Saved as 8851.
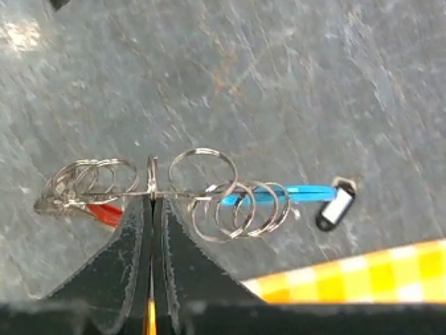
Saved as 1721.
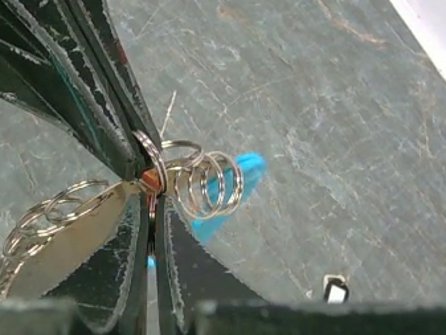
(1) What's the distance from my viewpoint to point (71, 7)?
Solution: roughly 12.7 cm
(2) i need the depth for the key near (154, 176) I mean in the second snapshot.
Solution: roughly 15.0 cm
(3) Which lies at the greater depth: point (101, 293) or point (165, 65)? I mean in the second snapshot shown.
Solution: point (165, 65)
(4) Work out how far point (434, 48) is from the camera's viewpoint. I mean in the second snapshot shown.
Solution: roughly 72.0 cm
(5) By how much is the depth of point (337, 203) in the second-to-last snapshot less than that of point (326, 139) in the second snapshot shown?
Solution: 10.8 cm
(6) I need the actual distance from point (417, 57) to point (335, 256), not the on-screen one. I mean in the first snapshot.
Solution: roughly 20.4 cm
